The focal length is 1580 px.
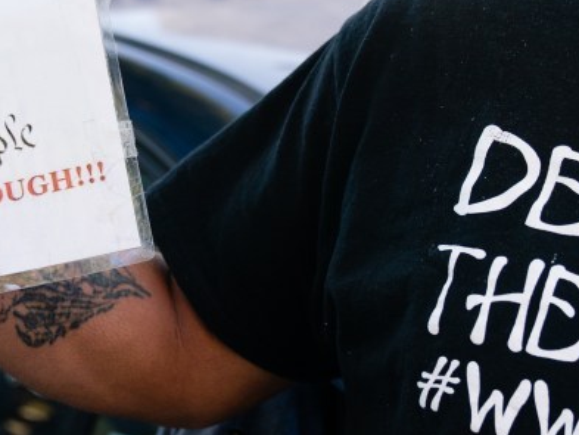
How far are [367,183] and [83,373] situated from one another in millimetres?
399

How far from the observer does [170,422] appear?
5.61 feet

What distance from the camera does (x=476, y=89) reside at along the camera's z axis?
1.45 metres

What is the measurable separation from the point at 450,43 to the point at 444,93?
0.17 feet

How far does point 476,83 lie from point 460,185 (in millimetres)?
101

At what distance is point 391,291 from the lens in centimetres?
144

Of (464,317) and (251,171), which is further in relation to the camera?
(251,171)

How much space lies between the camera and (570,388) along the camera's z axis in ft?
4.33

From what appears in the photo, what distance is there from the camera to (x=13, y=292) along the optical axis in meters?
1.66

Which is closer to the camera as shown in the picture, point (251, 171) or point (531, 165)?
point (531, 165)

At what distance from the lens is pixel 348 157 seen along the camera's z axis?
1549mm

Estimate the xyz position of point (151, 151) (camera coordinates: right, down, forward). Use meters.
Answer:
(-0.20, -0.10, 2.32)

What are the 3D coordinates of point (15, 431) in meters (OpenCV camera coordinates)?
(-0.42, 0.33, 2.43)

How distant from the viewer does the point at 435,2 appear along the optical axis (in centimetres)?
153

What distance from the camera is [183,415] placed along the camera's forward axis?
1.70m

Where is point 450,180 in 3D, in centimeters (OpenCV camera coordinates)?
(15, -3, 143)

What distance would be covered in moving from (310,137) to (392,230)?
6.8 inches

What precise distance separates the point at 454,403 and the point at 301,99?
410 millimetres

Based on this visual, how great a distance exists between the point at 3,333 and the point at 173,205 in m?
0.22

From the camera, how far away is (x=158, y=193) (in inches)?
67.0
